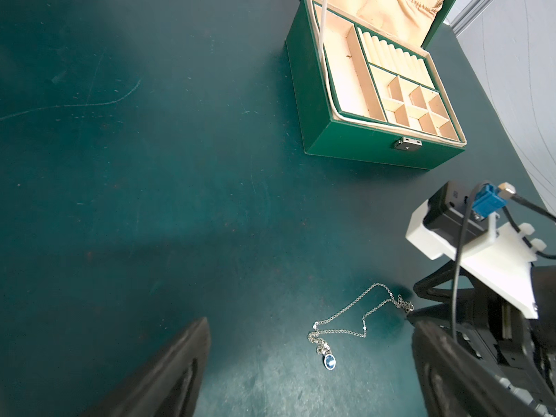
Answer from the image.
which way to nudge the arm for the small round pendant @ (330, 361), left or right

right

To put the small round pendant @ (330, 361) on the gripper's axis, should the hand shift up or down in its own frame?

down

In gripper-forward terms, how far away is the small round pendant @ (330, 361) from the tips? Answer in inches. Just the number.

2

